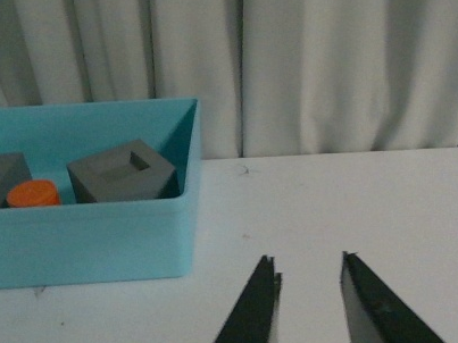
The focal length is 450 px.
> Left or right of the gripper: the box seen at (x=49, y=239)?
Left
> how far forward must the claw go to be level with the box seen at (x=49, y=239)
~25.0 cm
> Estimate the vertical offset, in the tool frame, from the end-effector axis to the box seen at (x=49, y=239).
20.1 cm down
